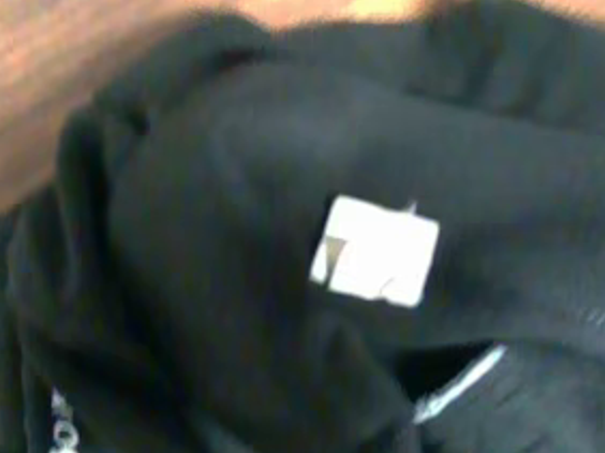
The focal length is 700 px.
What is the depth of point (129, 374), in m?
0.168
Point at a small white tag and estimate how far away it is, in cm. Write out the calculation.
Pixel: (376, 250)
Opposite edges: (322, 240), (431, 265)
Size in pixels = sqrt((431 - 322)**2 + (265 - 240)**2) = 112 px
Physical size ~ 3.0 cm
Distance = focal length * physical size / size in pixels = 700 * 3.0 / 112 = 18.8 cm
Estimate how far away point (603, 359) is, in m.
0.172
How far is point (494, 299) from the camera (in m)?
0.178
